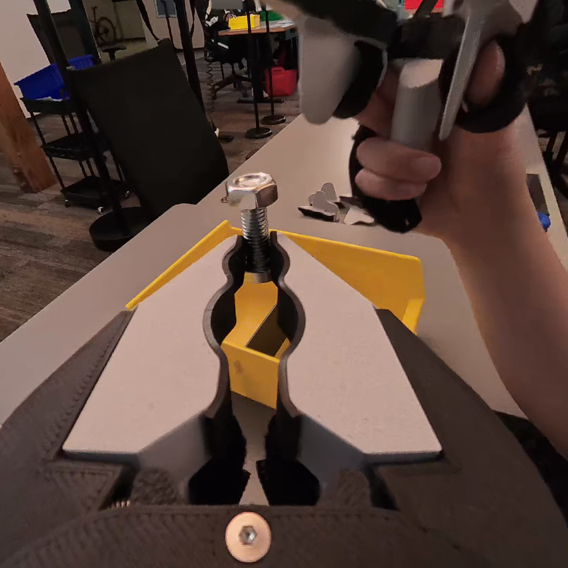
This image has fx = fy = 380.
### Compare the depth of the bolt at (x=252, y=211) and the grey bench at (x=37, y=348). Which is farther? Reply in plain English.
Comparing how far the bolt at (x=252, y=211) and the grey bench at (x=37, y=348) are from the camera, the farther is the grey bench.

### Is the yellow bin at (x=362, y=270) at a shallower depth than pixel (x=9, y=121)? (Y/N)
Y

### How far is pixel (x=169, y=218) from me, looking through this camera (cm)? Reply in plain English.
Seen from the camera, pixel (x=169, y=218) lies at a depth of 80.2 centimetres.

### What's the distance to pixel (x=173, y=409) from the camera position (cm)? Reply in plain English.
The picture puts pixel (x=173, y=409) at a depth of 7.1 centimetres.

### Guess how far pixel (x=122, y=529) is from the lens. Report lengths in cm. Reply in plain English.
The camera depth at pixel (x=122, y=529) is 5.1 centimetres.

### Which has the larger depth value, pixel (x=152, y=88) or pixel (x=78, y=463)? Reply in plain English.
Between pixel (x=152, y=88) and pixel (x=78, y=463), the greater distance from the camera belongs to pixel (x=152, y=88).

### Please compute the straight-line distance between the grey bench at (x=37, y=348) and the yellow bin at (x=362, y=270). Report lengths in cm. Reply in plain English.
The distance from the grey bench at (x=37, y=348) to the yellow bin at (x=362, y=270) is 46.1 centimetres.

### Give the 3D distance separating pixel (x=173, y=409) and pixel (x=9, y=121). Report lengths in cm. Reply in plain English.
The 3D distance between pixel (x=173, y=409) and pixel (x=9, y=121) comes to 318.3 centimetres.

